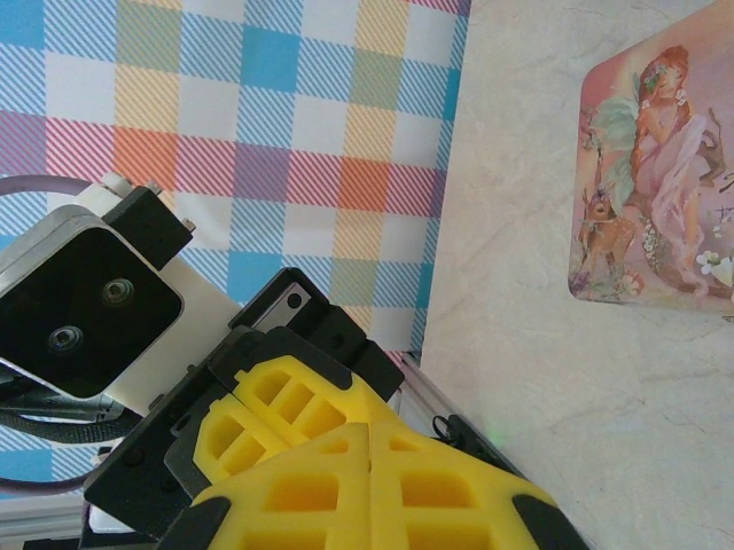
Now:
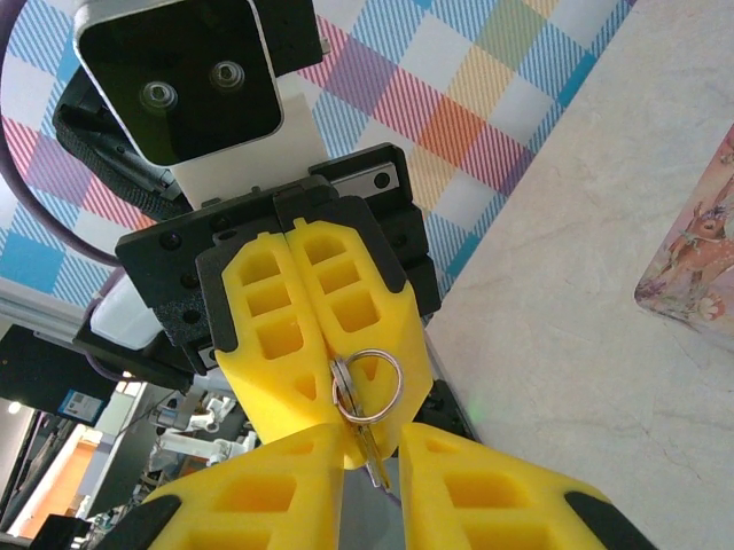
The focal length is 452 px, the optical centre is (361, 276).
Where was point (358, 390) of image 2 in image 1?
moved
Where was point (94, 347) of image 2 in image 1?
[103, 547]
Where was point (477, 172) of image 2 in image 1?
[403, 208]
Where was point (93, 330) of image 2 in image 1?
[95, 531]
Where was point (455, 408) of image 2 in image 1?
[476, 438]
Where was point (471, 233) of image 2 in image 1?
[423, 263]
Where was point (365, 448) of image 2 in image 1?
moved
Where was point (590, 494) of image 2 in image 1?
on the gripper
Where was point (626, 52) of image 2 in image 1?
[480, 60]
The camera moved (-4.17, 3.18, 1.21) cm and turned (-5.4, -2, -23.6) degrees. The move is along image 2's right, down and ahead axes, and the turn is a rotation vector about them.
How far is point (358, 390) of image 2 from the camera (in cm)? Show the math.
In image 1: it moved, so can't triangulate
Depth by eye ~ 9.9 cm
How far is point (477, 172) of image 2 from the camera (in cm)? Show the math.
In image 1: (403, 208)
Lens distortion: small
Corrected for the turn = (403, 208) rotated by (5.4, 2, 23.6) degrees = (452, 191)
Shift in x = 452 - 477 = -25 px
Pixels from centre = 452 - 361 = 91 px
Depth = (focal length * move right - pixels from centre * move ahead) / shift = (452 * (-4.17) - 91 * 1.21) / (-25) = (-1884.84 - 110.11) / (-25) = -1994.95 / (-25) = 79.8 cm
